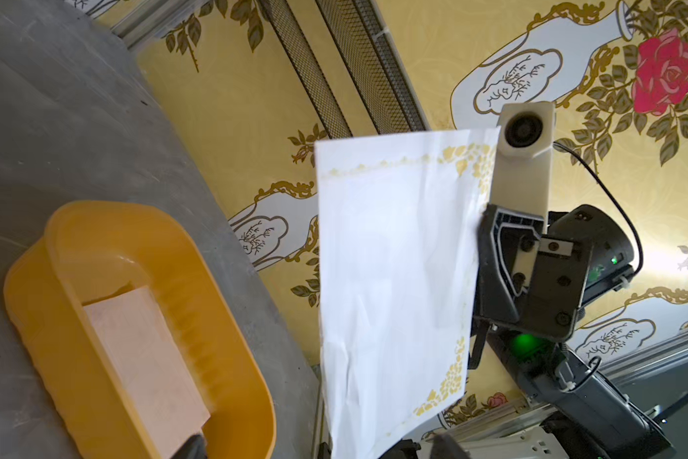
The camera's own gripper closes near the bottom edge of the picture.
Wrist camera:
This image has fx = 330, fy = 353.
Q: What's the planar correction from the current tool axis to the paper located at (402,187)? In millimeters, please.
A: 34 millimeters to the right / 56 millimeters up
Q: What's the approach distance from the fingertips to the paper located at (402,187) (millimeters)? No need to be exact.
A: 64 millimeters
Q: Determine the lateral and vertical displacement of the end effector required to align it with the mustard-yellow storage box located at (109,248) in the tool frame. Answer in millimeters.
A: 190 millimeters to the left / 37 millimeters down
